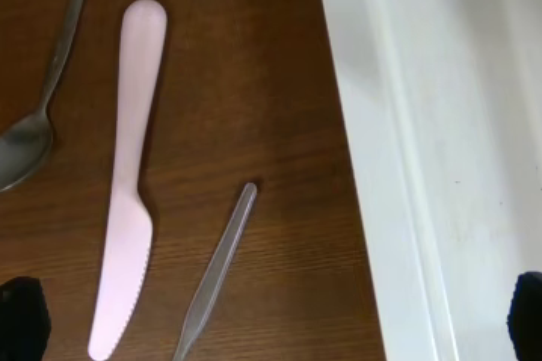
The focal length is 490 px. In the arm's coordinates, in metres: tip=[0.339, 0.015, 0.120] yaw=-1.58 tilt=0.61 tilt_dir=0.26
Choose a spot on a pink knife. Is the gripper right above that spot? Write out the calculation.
Pink knife: pixel (132, 234)
Where the gripper would land: (332, 239)
Gap right in the image: about -0.096 m
Gap up in the image: about 0.000 m
Image right, in the arm's axes = (cos(yaw), sin(yaw)) = (cos(-1.58), sin(-1.58)) = (-0.009, -1.000)
Image up, in the arm's axes = (-sin(yaw), cos(yaw)) = (1.000, -0.009)
Move = gap right * image right + gap up * image up = -0.096 * (-0.009, -1.000) + 0.000 * (1.000, -0.009) = (0.001, 0.096) m
Goal = tip + move = (0.339, 0.015) + (0.001, 0.096) = (0.340, 0.111) m
Length of the move = sqrt(0.001^2 + 0.096^2) = 0.096 m
Lined up (within 0.02 m)? 0.096 >= 0.02, so no
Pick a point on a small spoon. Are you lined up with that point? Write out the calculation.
Small spoon: pixel (21, 151)
Where the gripper would land: (332, 239)
Gap right in the image: about -0.160 m
Gap up in the image: about 0.040 m
Image right, in the arm's axes = (cos(yaw), sin(yaw)) = (cos(-1.58), sin(-1.58)) = (-0.009, -1.000)
Image up, in the arm's axes = (-sin(yaw), cos(yaw)) = (1.000, -0.009)
Move = gap right * image right + gap up * image up = -0.160 * (-0.009, -1.000) + 0.040 * (1.000, -0.009) = (0.041, 0.160) m
Goal = tip + move = (0.339, 0.015) + (0.041, 0.160) = (0.380, 0.175) m
Length of the move = sqrt(0.041^2 + 0.160^2) = 0.165 m
Lined up (within 0.02 m)? 0.165 >= 0.02, so no
